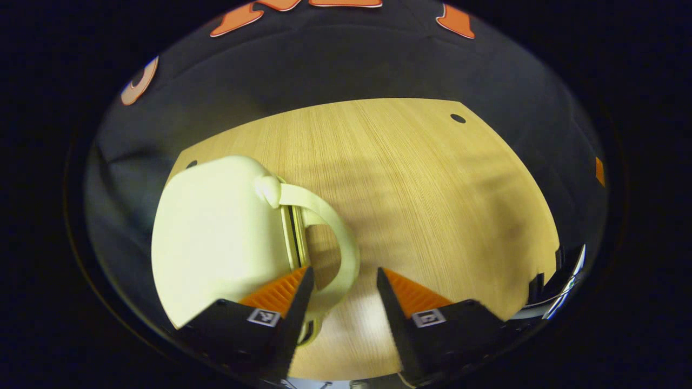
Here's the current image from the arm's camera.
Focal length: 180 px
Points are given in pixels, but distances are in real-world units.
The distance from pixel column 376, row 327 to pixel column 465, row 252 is 19.9 cm.
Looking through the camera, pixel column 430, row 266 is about 22.1 cm away.
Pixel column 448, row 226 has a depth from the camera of 24.5 cm.
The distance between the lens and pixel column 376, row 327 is 18.5 cm.
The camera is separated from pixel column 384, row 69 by 33.4 cm.
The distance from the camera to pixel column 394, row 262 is 23.1 cm.
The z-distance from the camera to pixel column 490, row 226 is 23.8 cm.
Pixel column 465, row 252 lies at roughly 22.4 cm from the camera.
